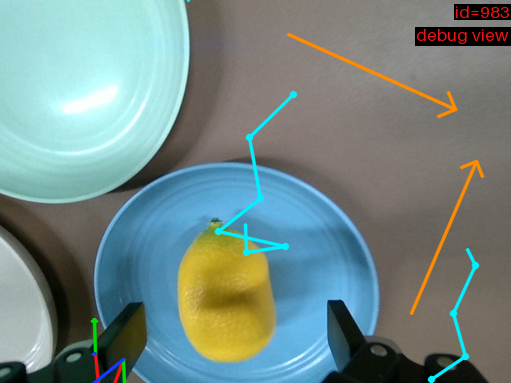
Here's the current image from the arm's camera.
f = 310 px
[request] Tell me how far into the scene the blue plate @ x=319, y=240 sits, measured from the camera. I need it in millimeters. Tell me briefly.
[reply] Looks like 212 mm.
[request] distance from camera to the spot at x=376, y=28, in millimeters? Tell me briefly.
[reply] I'd estimate 187 mm.
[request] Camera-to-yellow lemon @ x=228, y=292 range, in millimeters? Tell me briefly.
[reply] 168 mm.
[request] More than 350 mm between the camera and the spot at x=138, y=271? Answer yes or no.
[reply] No.
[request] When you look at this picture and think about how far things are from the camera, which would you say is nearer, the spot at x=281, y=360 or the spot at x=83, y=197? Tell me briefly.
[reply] The spot at x=83, y=197, I think.
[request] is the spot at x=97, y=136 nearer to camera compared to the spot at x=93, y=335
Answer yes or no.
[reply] Yes.
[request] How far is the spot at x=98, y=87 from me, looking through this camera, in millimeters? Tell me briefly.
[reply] The depth is 203 mm.
